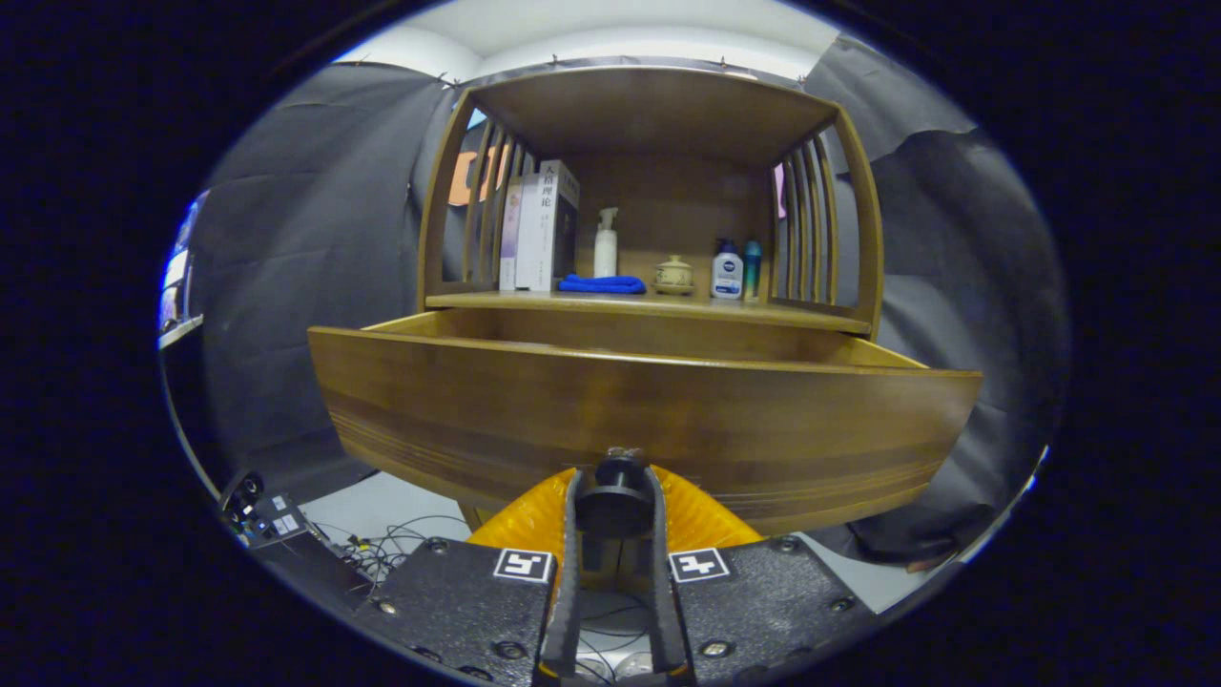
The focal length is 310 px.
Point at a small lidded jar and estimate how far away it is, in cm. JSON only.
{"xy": [672, 275], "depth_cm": 54.3}
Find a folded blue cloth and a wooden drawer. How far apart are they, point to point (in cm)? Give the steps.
Folded blue cloth: at (602, 283), depth ≈ 49.6 cm
Wooden drawer: at (650, 411), depth ≈ 13.3 cm
Difference in the image plane ≈ 15.9 cm
Depth difference = 49.6 - 13.3 = 36.3 cm
Distance = sqrt(difference in the image plane^2 + depth difference^2) = sqrt(15.9^2 + 36.3^2) = 39.6 cm
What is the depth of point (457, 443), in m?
0.15
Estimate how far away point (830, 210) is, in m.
0.32
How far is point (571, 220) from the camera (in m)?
0.56
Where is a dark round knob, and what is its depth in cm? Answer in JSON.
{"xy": [618, 497], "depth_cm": 10.2}
